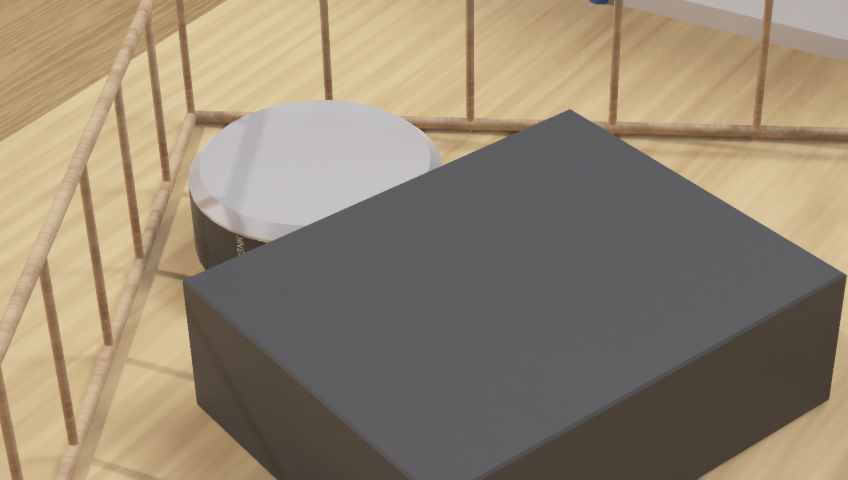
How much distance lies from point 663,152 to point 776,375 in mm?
160

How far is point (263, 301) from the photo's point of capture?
1.710 feet

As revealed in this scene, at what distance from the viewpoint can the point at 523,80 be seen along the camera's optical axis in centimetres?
71.6

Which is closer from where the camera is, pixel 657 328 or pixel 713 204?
pixel 657 328

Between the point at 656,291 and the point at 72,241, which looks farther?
the point at 72,241

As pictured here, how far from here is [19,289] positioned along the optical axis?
18.92 inches

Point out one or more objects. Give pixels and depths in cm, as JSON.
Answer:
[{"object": "box", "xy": [517, 324], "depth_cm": 51.0}]

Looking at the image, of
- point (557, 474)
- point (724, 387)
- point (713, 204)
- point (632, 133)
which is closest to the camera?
point (557, 474)

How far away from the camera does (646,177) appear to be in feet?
1.870

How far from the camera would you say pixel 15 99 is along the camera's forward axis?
2303mm

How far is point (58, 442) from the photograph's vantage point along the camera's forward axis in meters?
0.547

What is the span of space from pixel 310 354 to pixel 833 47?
1.028ft

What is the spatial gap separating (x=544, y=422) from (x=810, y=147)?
240 mm

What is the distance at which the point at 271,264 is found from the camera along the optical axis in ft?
1.758

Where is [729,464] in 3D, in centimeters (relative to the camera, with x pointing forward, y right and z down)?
(53.3, 8.9, 6.6)

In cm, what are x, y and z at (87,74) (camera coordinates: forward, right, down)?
(235.2, -43.4, -21.4)

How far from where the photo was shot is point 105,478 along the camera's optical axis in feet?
1.749

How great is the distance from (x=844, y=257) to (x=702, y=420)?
0.128m
